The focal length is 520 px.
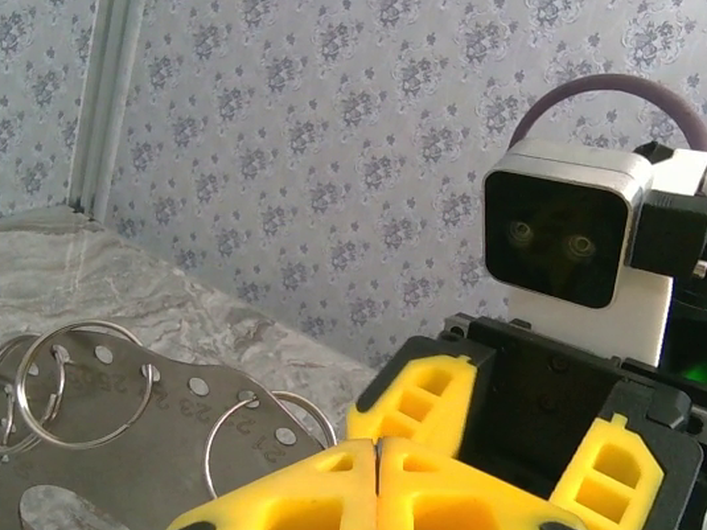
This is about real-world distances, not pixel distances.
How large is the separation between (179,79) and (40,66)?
171 mm

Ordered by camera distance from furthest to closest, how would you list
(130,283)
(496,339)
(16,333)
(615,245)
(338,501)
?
(130,283) > (16,333) > (496,339) > (615,245) > (338,501)

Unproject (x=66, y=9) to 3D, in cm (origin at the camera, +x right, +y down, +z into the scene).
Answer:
(-37.0, -32.9, 67.8)

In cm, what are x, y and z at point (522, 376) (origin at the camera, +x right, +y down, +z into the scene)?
(5.6, 3.7, 16.9)

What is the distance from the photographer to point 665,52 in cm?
56.1

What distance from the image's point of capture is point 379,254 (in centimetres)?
72.9

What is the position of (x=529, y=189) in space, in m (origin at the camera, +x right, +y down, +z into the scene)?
(0.049, -0.021, 0.143)

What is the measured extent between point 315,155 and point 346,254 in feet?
0.475

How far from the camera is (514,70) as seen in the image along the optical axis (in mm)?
614

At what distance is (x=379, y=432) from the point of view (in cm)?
14.3

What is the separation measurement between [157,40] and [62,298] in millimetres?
390

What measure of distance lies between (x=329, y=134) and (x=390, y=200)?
121 millimetres

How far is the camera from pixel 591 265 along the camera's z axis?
0.145 metres

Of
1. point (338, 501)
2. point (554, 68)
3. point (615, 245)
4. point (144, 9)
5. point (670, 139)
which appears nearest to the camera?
point (338, 501)

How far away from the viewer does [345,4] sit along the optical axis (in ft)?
2.144

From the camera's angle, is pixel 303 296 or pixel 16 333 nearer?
pixel 16 333

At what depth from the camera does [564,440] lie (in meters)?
0.166

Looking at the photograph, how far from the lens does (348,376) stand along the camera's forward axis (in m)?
0.658

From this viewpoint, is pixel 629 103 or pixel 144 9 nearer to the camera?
pixel 629 103

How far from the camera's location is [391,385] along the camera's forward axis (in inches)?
6.06

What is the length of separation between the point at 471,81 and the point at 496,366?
53.6 cm

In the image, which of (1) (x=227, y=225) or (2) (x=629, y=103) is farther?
(1) (x=227, y=225)
